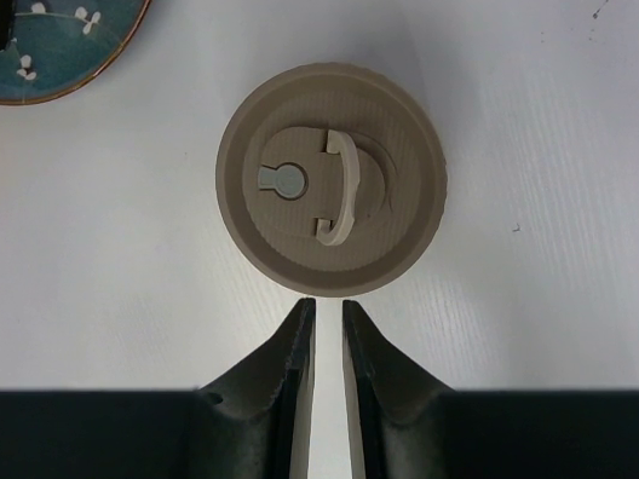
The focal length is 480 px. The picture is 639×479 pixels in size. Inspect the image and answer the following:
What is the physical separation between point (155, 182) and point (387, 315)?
177 millimetres

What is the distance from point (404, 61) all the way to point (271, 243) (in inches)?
5.10

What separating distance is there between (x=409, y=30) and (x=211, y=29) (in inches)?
4.62

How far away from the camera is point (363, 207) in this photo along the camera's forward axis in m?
0.232

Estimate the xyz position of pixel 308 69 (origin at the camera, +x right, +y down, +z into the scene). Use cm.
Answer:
(-0.5, -7.9, 22.2)

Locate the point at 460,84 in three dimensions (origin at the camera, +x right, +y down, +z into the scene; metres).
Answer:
(0.080, -0.089, 0.269)

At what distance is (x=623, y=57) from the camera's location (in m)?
0.251

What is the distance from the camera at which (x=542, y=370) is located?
301 mm

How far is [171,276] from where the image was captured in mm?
332

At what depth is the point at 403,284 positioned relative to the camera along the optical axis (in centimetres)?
30.3

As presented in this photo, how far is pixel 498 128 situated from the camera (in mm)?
271

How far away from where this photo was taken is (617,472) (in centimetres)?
3.0

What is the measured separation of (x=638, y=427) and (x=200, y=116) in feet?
0.982

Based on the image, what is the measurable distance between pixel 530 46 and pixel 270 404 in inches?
10.23

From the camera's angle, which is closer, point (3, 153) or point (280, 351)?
point (280, 351)

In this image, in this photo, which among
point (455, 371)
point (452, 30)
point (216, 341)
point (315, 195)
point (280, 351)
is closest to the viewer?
point (280, 351)

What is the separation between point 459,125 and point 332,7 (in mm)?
99

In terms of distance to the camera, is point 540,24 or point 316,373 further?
point 316,373

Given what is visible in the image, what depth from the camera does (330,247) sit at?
0.245 meters

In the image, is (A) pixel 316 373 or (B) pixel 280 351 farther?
(A) pixel 316 373

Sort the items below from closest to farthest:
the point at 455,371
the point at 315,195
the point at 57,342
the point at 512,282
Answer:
1. the point at 315,195
2. the point at 512,282
3. the point at 455,371
4. the point at 57,342

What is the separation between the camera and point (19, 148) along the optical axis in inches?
12.93

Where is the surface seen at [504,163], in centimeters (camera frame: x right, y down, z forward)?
(10.8, -4.4, 27.5)
